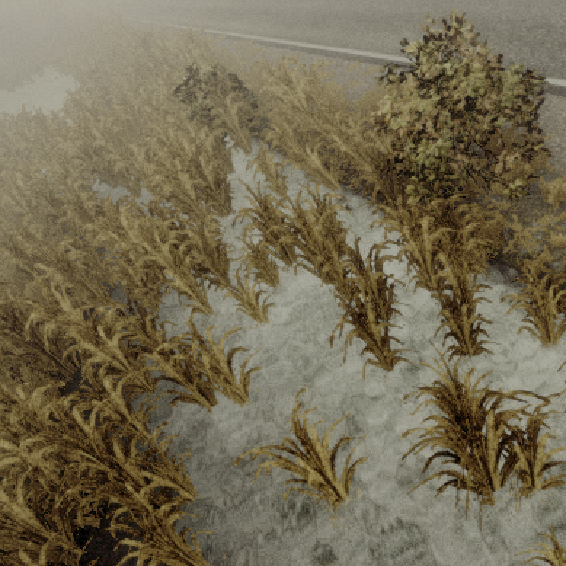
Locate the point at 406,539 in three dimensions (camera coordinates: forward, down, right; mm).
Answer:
(4805, 2465, 1245)

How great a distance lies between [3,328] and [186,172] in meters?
3.95

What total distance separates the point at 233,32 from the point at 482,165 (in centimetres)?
1740

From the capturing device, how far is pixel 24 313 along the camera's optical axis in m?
7.78

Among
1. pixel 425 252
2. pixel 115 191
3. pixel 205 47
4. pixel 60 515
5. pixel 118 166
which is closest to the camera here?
pixel 425 252

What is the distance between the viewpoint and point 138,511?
5543 millimetres

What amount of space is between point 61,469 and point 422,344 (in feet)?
15.0

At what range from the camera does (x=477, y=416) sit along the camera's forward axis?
12.0 feet

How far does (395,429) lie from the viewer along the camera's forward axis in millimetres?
5552

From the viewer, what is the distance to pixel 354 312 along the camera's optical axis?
16.5 ft

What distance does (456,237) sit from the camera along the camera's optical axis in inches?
224

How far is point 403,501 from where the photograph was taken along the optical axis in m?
5.03

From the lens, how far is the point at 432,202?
5594mm

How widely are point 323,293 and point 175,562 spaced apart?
3916 mm

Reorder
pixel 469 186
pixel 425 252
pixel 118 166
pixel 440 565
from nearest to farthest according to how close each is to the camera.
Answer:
1. pixel 440 565
2. pixel 425 252
3. pixel 469 186
4. pixel 118 166

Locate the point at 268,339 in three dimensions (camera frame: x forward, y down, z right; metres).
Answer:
(7.37, 0.82, -0.17)

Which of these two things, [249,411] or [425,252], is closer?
[425,252]

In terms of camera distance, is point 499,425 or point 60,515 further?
point 60,515

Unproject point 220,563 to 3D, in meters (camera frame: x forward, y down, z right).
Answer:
(5.46, 2.90, -0.60)

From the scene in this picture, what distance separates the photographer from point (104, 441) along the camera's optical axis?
227 inches

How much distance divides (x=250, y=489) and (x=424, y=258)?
3.48 metres

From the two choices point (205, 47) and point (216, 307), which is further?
point (205, 47)

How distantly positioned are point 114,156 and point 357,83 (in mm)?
6282
